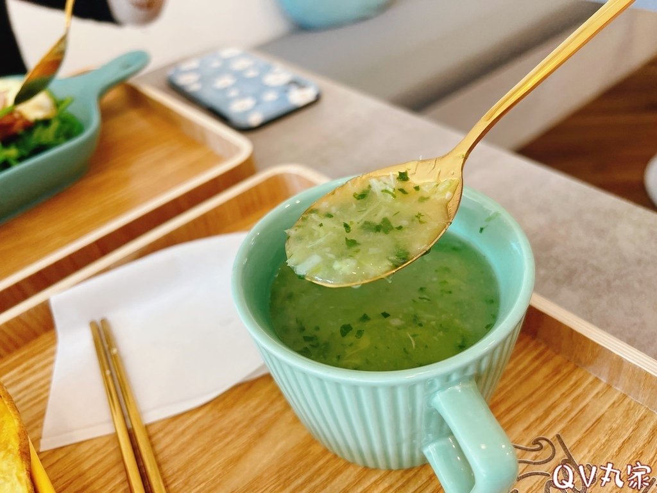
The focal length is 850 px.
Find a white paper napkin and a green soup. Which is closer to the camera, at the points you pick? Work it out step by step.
White paper napkin: pixel (151, 339), depth ≈ 38.0 cm
Green soup: pixel (390, 311), depth ≈ 31.9 cm
Comparison: 31.9 < 38.0
Closer: green soup
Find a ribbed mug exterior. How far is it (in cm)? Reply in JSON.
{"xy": [390, 396], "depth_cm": 27.8}
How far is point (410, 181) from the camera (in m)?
0.338
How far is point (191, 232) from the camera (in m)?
0.428
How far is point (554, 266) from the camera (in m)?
0.397
